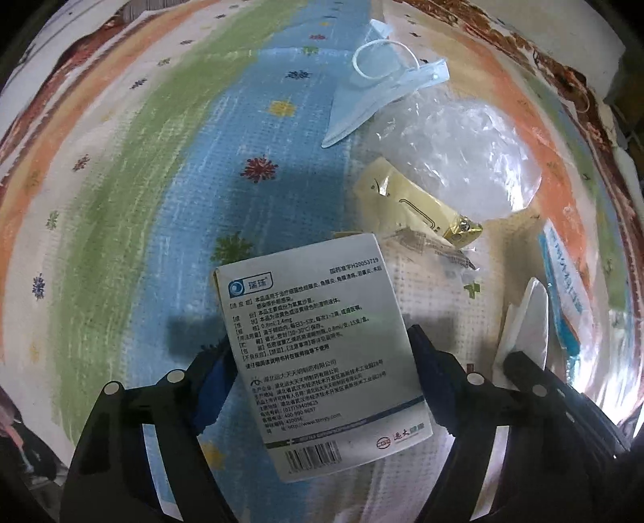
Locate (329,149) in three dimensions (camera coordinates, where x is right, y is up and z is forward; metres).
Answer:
(0.003, 0.078, 0.153)

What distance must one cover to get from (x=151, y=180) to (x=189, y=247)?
0.065 metres

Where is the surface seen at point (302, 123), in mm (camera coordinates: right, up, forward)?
(-17, 104, 158)

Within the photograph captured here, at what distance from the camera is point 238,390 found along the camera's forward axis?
0.350 ft

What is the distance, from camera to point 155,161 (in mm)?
135

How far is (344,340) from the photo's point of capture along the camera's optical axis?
0.298ft

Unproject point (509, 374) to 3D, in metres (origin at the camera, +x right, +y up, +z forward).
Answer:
(0.112, -0.066, 0.109)

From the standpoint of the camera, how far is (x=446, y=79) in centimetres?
11.1

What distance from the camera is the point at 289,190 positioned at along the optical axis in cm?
14.0

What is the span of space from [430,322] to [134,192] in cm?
20.7

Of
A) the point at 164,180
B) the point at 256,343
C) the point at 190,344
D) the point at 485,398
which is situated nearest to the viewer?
the point at 485,398

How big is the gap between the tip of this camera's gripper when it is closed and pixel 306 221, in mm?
61

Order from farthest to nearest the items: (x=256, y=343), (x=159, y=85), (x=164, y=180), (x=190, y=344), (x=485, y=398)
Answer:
(x=159, y=85), (x=164, y=180), (x=190, y=344), (x=256, y=343), (x=485, y=398)

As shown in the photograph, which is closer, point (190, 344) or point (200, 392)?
point (200, 392)

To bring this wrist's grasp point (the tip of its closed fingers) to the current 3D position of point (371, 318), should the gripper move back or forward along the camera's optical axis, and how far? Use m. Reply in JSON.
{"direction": "back", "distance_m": 0.037}

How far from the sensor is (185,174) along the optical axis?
0.135 meters

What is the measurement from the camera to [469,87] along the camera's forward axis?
21.1cm

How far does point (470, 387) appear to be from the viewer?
0.065m

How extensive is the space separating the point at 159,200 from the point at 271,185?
0.245ft

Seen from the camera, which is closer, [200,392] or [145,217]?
[200,392]

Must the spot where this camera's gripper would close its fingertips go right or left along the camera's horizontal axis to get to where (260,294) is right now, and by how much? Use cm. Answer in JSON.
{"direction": "left", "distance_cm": 2.5}

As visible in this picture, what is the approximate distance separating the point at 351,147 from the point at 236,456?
20.2cm

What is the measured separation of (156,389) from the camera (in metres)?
0.062

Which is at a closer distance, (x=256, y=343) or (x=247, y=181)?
(x=256, y=343)

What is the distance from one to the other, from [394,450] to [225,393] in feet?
0.241

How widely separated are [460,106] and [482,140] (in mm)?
22

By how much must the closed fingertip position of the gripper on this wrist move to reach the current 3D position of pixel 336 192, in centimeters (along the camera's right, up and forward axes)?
(0.7, 7.9, 1.3)
